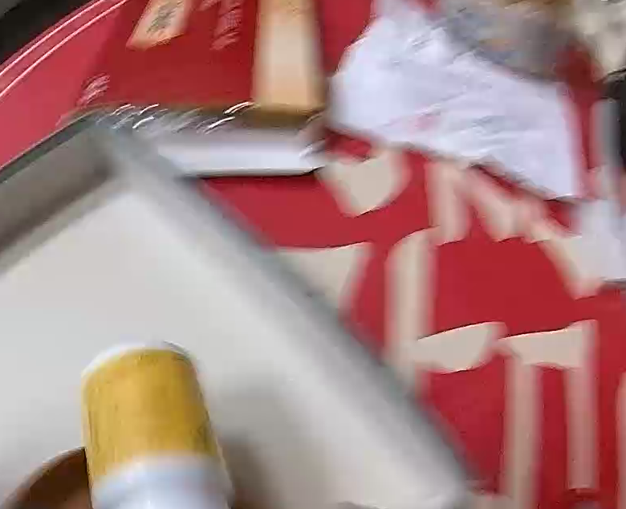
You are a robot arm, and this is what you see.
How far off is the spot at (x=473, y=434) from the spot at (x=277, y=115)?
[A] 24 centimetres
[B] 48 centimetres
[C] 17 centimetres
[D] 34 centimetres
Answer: C
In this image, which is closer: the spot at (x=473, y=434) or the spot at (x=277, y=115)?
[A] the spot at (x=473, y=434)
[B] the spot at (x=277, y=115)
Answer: A
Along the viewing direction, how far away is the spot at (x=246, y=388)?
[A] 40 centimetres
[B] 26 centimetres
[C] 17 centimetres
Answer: C
